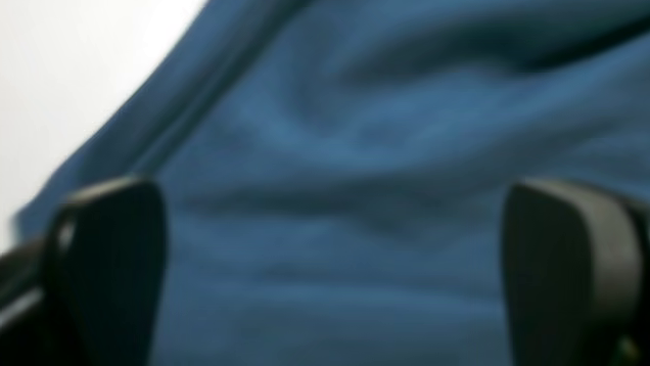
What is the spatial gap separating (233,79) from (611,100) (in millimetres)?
152

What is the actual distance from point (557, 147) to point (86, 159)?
0.580ft

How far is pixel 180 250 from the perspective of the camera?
19.2 cm

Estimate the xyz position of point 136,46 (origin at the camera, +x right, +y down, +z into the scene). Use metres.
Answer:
(-0.070, -0.050, 0.215)

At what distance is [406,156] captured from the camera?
21.1 centimetres

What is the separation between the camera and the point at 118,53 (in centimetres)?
21.3

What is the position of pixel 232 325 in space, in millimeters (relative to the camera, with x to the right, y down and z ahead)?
(-32, 49, 187)

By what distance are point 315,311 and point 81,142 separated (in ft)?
0.333

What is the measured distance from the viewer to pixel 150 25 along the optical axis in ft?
0.717

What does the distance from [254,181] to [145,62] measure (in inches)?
2.40

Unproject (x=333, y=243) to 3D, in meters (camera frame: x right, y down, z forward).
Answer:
(0.003, 0.022, 0.200)

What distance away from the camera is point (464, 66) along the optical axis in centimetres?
22.8

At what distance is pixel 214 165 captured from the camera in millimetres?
203

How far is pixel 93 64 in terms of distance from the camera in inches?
8.29

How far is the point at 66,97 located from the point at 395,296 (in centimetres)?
13.8

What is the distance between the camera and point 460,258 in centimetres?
20.4

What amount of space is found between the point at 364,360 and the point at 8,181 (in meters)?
0.137

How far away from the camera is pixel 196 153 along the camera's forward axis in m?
0.203
